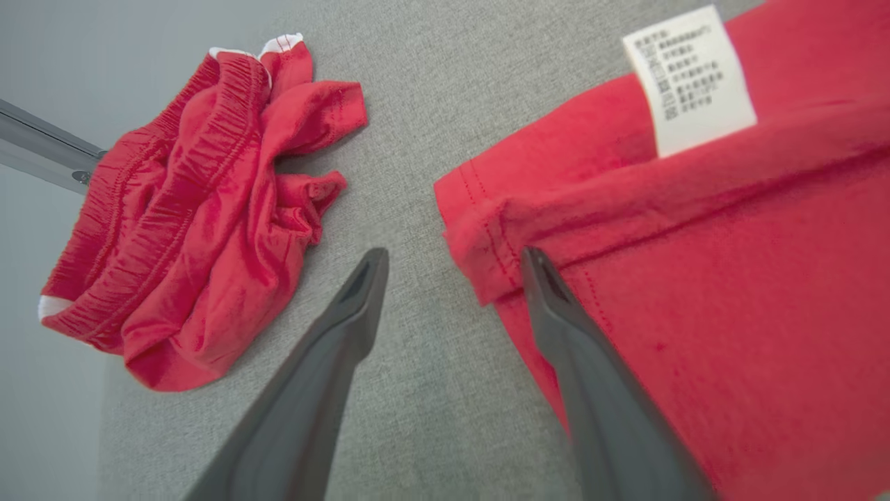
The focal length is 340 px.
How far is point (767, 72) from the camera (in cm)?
11.4
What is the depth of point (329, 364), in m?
0.069
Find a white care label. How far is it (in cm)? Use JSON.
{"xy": [681, 53], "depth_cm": 8.2}
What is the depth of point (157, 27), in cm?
52.4
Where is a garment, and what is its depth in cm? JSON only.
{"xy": [174, 277], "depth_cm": 14.3}
